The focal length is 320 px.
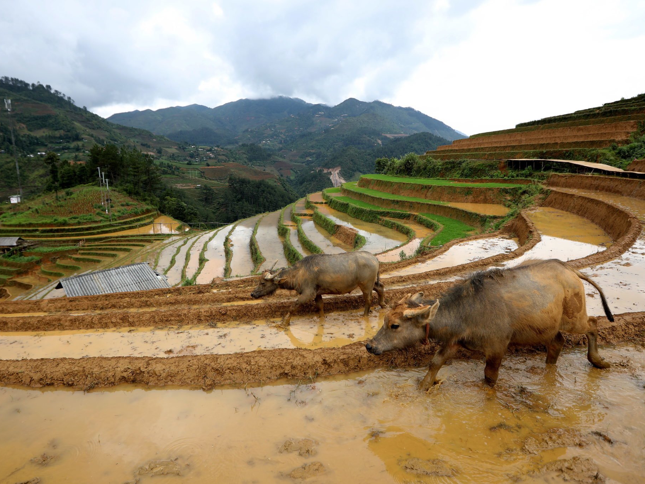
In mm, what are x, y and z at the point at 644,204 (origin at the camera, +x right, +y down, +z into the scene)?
(15114, -1761, 15766)

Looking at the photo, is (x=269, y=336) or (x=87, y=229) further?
(x=87, y=229)

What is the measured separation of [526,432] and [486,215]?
18427 mm

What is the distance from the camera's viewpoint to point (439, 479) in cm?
337

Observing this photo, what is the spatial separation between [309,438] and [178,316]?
5.23 meters

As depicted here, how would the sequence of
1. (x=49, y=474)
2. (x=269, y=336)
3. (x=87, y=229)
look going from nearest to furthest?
1. (x=49, y=474)
2. (x=269, y=336)
3. (x=87, y=229)

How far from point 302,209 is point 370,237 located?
80.9 feet

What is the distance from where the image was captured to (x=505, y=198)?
23.6m

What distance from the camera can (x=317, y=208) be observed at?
1548 inches

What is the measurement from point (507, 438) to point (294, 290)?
6.59m

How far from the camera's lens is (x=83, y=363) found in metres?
5.59

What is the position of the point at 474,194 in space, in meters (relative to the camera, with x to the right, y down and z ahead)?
(11.82, -3.73, 25.56)

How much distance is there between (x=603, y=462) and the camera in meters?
3.43

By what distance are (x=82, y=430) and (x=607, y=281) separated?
1076 cm

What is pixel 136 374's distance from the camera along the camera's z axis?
209 inches

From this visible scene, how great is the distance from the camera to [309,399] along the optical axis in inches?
188

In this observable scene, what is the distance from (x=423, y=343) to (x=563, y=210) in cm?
1903

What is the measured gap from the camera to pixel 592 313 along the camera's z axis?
636cm

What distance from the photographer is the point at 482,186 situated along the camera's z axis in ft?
82.9

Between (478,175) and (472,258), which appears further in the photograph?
(478,175)

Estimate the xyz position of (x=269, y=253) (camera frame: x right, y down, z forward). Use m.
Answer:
(-4.16, 0.92, 24.80)

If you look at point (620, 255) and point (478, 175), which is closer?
point (620, 255)

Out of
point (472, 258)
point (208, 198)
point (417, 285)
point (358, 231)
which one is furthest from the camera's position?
point (208, 198)
